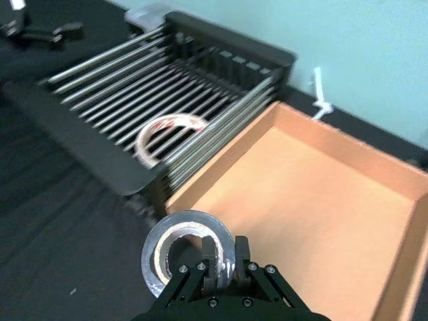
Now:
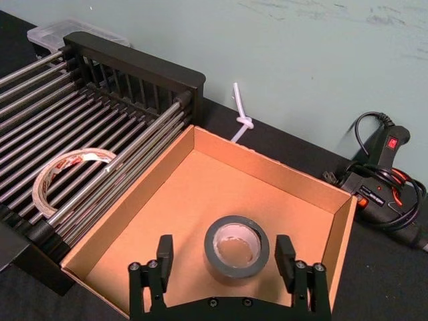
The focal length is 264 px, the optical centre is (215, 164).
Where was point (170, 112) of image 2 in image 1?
[263, 85]
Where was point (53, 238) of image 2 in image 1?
[165, 179]
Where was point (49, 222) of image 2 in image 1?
[164, 164]
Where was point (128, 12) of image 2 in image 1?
out of view
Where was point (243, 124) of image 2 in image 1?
[320, 109]
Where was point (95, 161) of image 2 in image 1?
[184, 127]
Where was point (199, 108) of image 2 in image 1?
[283, 87]
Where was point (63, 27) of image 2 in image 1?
[156, 8]
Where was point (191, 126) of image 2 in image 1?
[277, 102]
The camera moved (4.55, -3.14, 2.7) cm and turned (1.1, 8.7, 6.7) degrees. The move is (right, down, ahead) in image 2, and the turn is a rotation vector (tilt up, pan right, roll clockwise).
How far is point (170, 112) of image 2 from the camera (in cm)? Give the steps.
Match in image 1: (263, 85)
Lens distortion: small
With the camera's turn undone = (263, 85) rotated by (-1.1, -8.7, -6.7) degrees = (213, 89)
Disparity in x = 213 − 170 = 43 px
Pixels from centre = 213 − 215 = -2 px
Depth = (focal length × move right − pixels from centre × move ahead) ÷ disparity = (264 × 4.55 − (-2) × 2.7) ÷ 43 = (1201.2 − (-5.4)) ÷ 43 = 1206.6 ÷ 43 = 28.1 cm
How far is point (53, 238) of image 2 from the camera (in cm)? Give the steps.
Match in image 1: (165, 179)
Lens distortion: small
With the camera's turn undone = (165, 179) rotated by (-1.1, -8.7, -6.7) degrees = (124, 193)
Disparity in x = 124 − 53 = 71 px
Pixels from centre = 124 − 215 = -91 px
Depth = (focal length × move right − pixels from centre × move ahead) ÷ disparity = (264 × 4.55 − (-91) × 2.7) ÷ 71 = (1201.2 − (-245.7)) ÷ 71 = 1446.9 ÷ 71 = 20.4 cm
